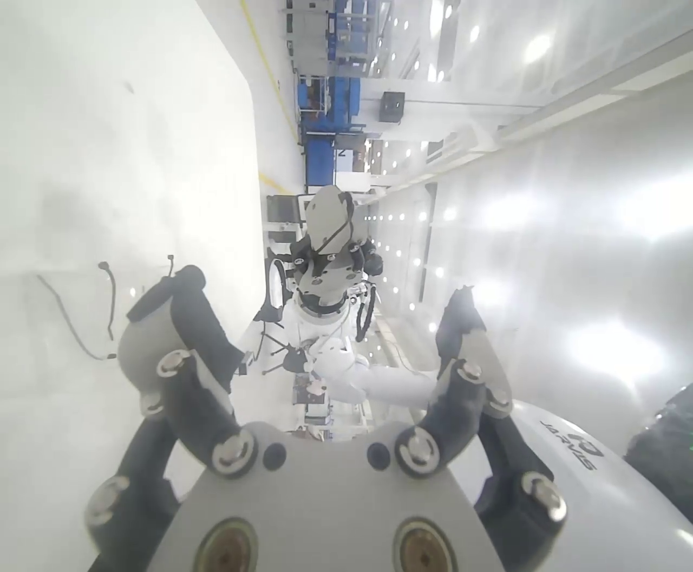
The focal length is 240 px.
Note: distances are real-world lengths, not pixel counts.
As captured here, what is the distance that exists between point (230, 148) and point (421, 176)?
6107 millimetres

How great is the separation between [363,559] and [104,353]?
0.272m

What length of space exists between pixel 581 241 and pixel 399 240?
4.416m

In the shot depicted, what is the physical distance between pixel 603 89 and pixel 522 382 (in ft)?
11.015

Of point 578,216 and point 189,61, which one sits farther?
point 578,216

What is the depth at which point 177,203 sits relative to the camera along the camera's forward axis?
32.4 cm

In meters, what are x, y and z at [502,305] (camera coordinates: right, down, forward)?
(2.550, 0.319, 3.647)

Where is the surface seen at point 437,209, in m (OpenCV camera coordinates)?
(2.374, -1.698, 5.487)

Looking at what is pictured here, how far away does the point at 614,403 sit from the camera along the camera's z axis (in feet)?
7.194

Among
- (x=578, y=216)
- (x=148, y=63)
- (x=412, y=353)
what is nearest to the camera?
(x=148, y=63)

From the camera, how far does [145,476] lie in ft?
0.222

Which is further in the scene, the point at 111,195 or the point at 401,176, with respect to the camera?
the point at 401,176

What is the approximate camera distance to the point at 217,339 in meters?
0.096

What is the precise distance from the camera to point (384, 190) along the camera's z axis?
6816 millimetres

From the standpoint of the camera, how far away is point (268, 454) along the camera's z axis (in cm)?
6.2

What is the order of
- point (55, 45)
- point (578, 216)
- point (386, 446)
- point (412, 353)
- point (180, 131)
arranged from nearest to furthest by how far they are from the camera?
point (386, 446)
point (55, 45)
point (180, 131)
point (578, 216)
point (412, 353)

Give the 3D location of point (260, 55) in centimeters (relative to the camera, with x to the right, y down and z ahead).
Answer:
(-84.4, -263.0, 278.1)

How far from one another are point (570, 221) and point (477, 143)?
6.770 feet

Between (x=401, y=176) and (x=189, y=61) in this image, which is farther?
(x=401, y=176)

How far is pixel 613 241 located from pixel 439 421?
338.7 cm

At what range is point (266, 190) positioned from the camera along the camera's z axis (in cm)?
302.5

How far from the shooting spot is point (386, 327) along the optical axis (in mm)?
6652

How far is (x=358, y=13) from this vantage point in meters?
4.878
